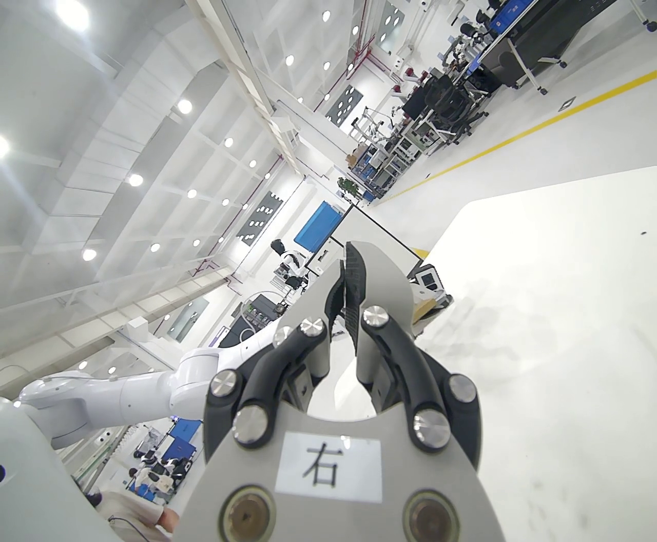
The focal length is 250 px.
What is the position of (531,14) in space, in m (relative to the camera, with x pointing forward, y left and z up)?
(2.011, -1.771, 2.197)

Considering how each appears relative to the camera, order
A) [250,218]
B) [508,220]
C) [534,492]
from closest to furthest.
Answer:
[534,492] → [508,220] → [250,218]

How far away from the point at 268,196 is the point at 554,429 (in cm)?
683.7

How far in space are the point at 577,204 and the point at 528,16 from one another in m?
3.091

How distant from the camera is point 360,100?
20.550ft

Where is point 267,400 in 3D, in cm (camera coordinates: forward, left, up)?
(6.3, 1.8, -3.8)

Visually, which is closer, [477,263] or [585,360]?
[585,360]

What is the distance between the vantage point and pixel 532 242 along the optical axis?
1.142 ft

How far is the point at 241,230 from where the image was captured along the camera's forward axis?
638.8 cm

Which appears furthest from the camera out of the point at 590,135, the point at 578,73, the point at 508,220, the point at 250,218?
the point at 250,218

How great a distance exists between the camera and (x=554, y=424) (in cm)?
19.5

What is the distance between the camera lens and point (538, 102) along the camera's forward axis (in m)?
2.397

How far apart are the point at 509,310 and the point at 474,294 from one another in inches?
3.13

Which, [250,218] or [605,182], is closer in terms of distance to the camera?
[605,182]

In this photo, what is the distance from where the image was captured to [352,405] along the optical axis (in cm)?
50.8

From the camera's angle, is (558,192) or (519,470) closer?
(519,470)

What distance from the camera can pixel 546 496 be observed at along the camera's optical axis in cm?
16.4

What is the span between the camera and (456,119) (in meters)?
4.208

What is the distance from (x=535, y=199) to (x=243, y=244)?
258.16 inches

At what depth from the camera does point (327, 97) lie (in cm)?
631.1

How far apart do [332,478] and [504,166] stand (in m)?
2.824

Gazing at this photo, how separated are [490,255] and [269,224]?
6354 mm

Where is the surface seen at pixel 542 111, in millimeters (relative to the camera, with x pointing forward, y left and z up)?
(2188, -1928, 1348)
